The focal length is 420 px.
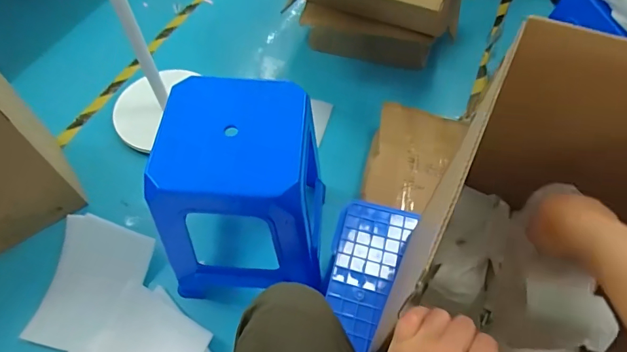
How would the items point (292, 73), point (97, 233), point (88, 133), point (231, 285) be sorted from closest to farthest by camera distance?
point (231, 285) < point (97, 233) < point (88, 133) < point (292, 73)

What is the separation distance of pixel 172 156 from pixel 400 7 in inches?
32.66

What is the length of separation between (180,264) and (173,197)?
23.7cm

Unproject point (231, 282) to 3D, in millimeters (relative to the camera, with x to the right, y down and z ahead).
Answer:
(-206, 267, 1044)

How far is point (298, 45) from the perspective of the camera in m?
1.576

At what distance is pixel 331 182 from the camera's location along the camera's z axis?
56.41 inches

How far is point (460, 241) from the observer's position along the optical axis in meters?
0.624

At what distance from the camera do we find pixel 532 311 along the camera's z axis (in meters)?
0.445

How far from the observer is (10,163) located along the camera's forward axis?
3.985 ft

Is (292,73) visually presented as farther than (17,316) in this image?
Yes

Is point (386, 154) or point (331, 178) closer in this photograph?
point (386, 154)

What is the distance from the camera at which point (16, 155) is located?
121.8cm

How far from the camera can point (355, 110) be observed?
55.26 inches

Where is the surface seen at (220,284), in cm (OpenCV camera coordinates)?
(-22.9, 26.8, 103.2)

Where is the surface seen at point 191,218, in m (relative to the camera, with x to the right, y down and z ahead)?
(-0.315, 0.109, 1.075)

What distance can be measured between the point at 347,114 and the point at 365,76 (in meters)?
0.158

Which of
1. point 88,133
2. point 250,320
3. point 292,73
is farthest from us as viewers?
point 292,73

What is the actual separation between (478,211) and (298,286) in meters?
0.296

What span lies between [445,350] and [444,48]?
4.147 feet

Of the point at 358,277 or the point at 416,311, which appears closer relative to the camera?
the point at 416,311

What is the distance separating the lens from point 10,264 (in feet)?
3.634

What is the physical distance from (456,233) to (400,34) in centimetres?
88.4

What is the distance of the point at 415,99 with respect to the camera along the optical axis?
143.3 centimetres
